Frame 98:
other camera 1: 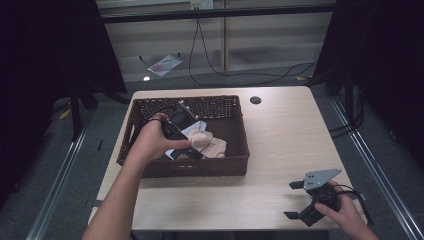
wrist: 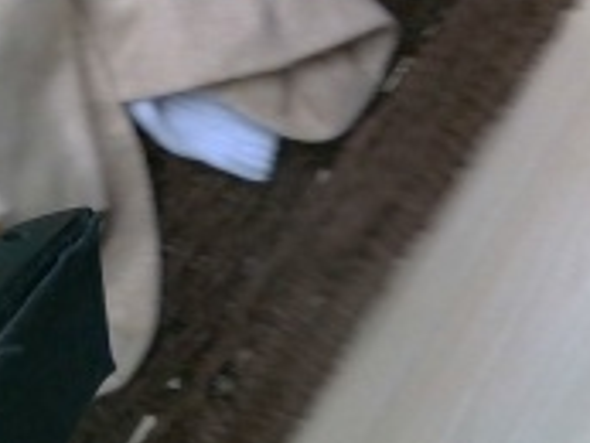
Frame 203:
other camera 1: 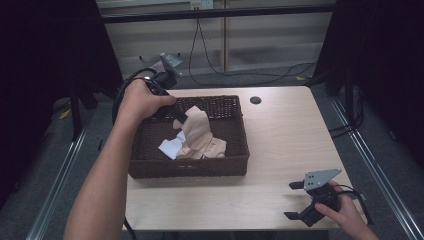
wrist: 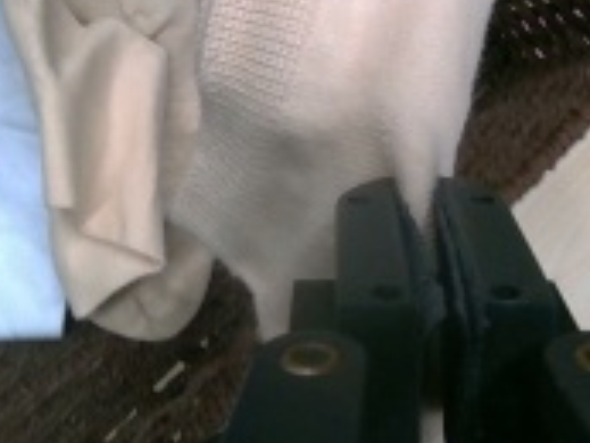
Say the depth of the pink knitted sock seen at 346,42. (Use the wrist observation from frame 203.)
11.7 centimeters
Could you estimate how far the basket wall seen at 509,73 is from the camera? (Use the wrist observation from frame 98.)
14.8 centimeters
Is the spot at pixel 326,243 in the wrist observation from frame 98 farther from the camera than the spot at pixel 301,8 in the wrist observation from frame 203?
yes
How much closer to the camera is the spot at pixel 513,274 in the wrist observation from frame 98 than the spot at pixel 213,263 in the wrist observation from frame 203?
6.1 centimeters
